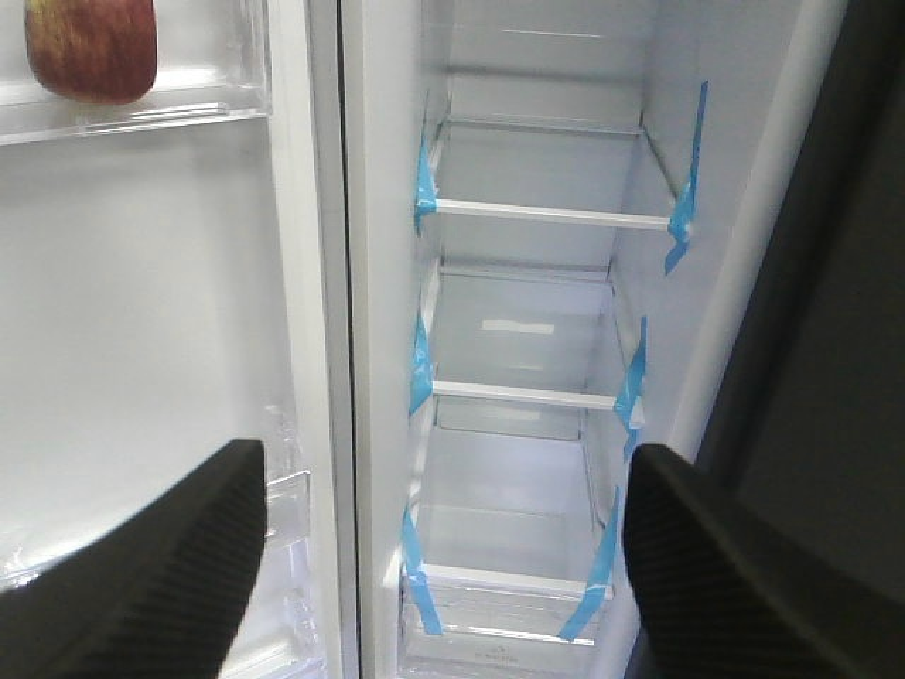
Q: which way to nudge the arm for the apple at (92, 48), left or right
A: left
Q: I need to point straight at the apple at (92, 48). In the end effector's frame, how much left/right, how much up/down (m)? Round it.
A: left 0.18 meters; up 0.07 meters
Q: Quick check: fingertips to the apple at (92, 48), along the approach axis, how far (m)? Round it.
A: around 0.27 meters
